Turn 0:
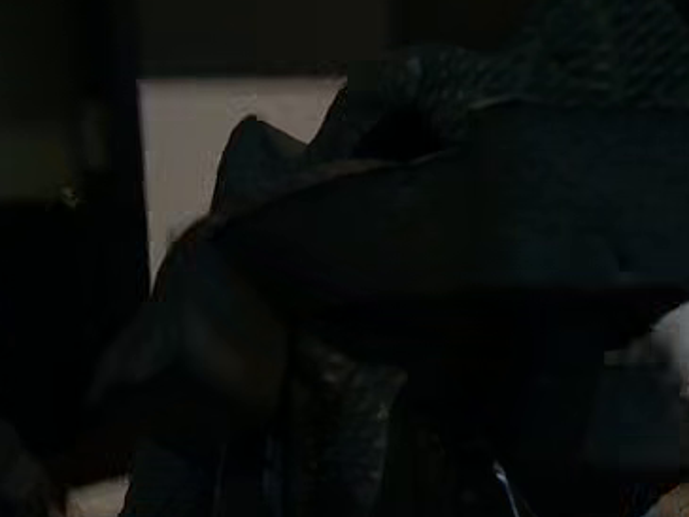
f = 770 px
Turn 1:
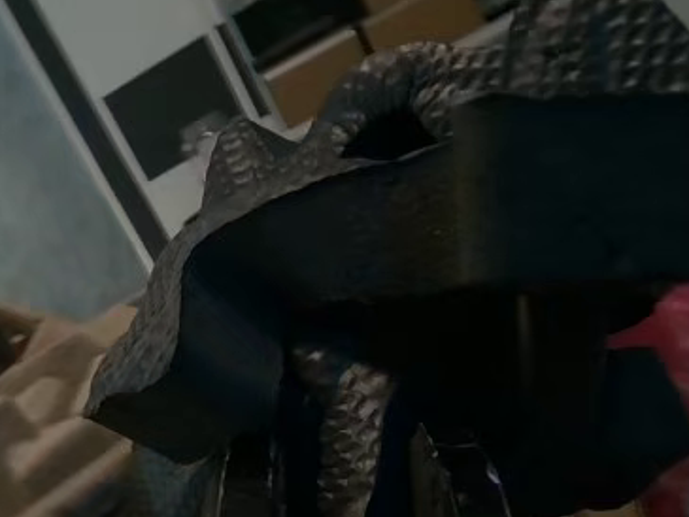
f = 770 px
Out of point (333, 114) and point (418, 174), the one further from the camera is point (333, 114).
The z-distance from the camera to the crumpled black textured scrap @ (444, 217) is 3.4 inches.
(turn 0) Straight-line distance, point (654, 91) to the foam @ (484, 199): 1.0 inches.
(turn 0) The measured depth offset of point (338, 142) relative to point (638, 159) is 0.9 inches.
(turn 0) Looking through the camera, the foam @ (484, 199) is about 3.2 inches away.
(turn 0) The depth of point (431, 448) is 3.4 inches.
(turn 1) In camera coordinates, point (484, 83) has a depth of 3.7 inches.
